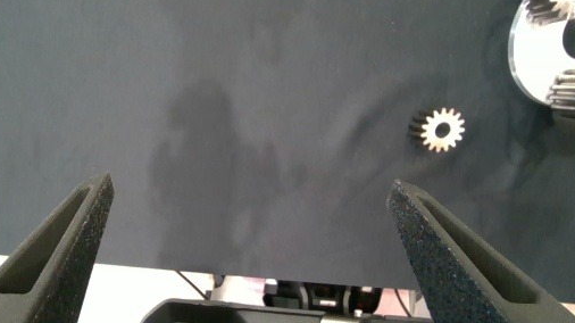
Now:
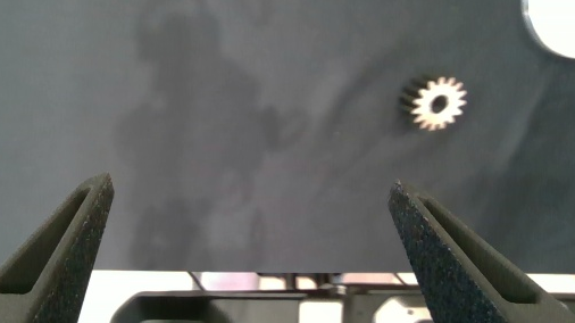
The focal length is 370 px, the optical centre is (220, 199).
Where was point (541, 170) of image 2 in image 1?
[540, 197]
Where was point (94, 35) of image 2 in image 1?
[164, 64]
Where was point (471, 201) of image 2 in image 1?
[477, 223]
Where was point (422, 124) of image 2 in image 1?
[429, 146]
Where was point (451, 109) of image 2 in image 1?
[453, 135]
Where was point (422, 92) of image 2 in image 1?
[427, 119]
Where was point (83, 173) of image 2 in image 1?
[139, 176]
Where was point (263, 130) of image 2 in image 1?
[293, 147]
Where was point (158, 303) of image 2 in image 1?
[186, 308]
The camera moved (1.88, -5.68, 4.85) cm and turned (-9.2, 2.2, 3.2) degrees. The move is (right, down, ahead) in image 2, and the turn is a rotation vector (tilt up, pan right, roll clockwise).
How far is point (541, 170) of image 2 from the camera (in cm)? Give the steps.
Match in image 1: (540, 197)
Lens distortion: small
Corrected for the turn = (540, 197) rotated by (9.2, -2.2, -3.2) degrees = (519, 121)
Disparity in y = 121 - 170 = -49 px
Pixels from centre = 121 - 199 = -78 px
Depth = (focal length * move down - pixels from centre * move ahead) / disparity = (370 * (-5.68) - (-78) * 4.85) / (-49) = (-2101.6 - (-378.3)) / (-49) = -1723.3 / (-49) = 35.2 cm
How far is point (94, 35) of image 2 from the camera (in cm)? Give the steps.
Match in image 1: (164, 64)
Lens distortion: small
Corrected for the turn = (164, 64) rotated by (9.2, -2.2, -3.2) degrees = (135, -5)
Disparity in x = 135 - 94 = 41 px
Pixels from centre = 135 - 220 = -85 px
Depth = (focal length * move right - pixels from centre * move ahead) / disparity = (370 * 1.88 - (-85) * 4.85) / 41 = (695.6 - (-412.25)) / 41 = 1107.85 / 41 = 27.0 cm
